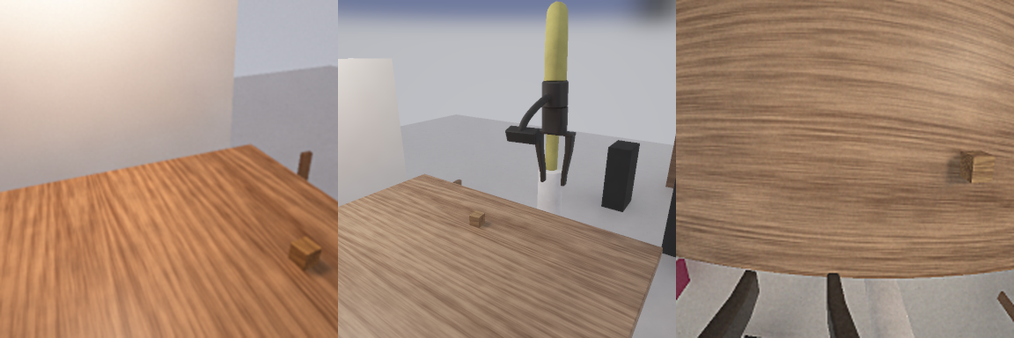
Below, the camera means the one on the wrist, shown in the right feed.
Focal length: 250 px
**Could you estimate how far the surface at (956, 313) is from the camera? No need to be exact.**
1.45 m

**Could you tell me how far apart the surface at (989, 190) and the cube located at (976, 166) really are? No need to be exact.**
0.06 m

**Which is closer: the surface at (989, 190), the cube located at (976, 166)?**
the cube located at (976, 166)

**quick check: the surface at (762, 28) or the surface at (948, 310) closer to cam?**
the surface at (762, 28)

**Find the depth of the surface at (816, 9). No need to be exact.**
0.22 m

